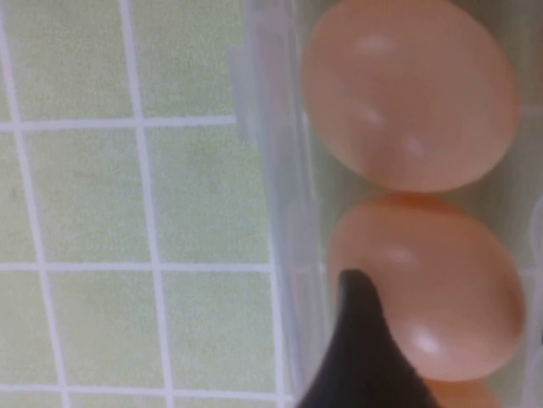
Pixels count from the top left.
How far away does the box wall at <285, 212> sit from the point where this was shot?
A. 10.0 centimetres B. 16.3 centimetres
B
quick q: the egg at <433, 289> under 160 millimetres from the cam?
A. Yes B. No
A
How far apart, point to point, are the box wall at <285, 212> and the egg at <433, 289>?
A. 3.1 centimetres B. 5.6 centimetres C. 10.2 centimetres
B
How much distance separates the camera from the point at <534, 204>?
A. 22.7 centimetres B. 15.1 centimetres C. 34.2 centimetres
B
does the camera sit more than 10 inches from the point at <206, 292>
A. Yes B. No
B
